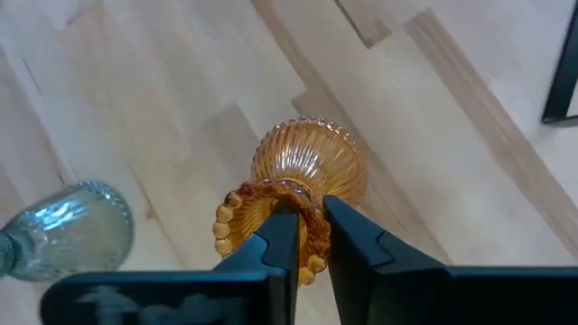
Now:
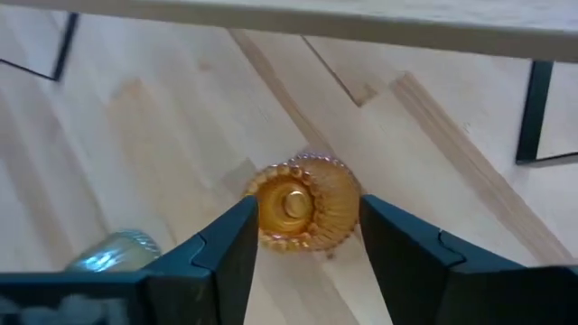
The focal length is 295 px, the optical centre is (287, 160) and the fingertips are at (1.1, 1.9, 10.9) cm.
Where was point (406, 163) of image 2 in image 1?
[418, 118]
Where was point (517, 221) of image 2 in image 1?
[536, 185]
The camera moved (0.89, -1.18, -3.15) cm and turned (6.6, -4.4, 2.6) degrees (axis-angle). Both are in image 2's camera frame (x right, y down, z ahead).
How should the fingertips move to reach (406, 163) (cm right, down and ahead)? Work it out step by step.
Same point in image 1: (418, 118)
Lens distortion: small
Without the rotation = (418, 118) rotated by (-6.6, 4.4, -2.6) degrees = (443, 145)
Parallax in x = 443 - 406 = 37 px
Pixels from centre = 443 - 287 = 156 px
Depth = (focal length * move right - pixels from centre * move ahead) / parallax = (295 * 0.89 - 156 * (-3.15)) / 37 = (262.55 - (-491.4)) / 37 = 753.95 / 37 = 20.4 cm
Right of the camera = (x - centre x) * depth / focal length = (406 - 287) * 20.4 / 295 = 8.2 cm
Down from the camera = (y - centre y) * depth / focal length = (163 - 160) * 20.4 / 295 = 0.2 cm
From the fingertips = (right, down, depth) - fingertips = (8.2, 0.2, 20.4) - (1.1, 1.9, 10.9) = (7.1, -1.7, 9.5) cm
Would closing now pinch that exact spot? no
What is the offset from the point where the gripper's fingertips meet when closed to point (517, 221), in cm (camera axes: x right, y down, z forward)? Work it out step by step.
Same point in image 1: (536, 185)
Lens distortion: small
Without the rotation = (536, 185) rotated by (-6.6, 4.4, -2.6) degrees = (584, 210)
Parallax in x = 584 - 517 = 67 px
Pixels from centre = 584 - 287 = 297 px
Depth = (focal length * move right - pixels from centre * move ahead) / parallax = (295 * 0.89 - 297 * (-3.15)) / 67 = (262.55 - (-935.55)) / 67 = 1198.1 / 67 = 17.9 cm
Right of the camera: about 14.2 cm
Down from the camera: about 3.8 cm
From the fingertips = (right, down, depth) - fingertips = (14.2, 3.8, 17.9) - (1.1, 1.9, 10.9) = (13.1, 1.9, 7.0) cm
Would closing now pinch that exact spot? no
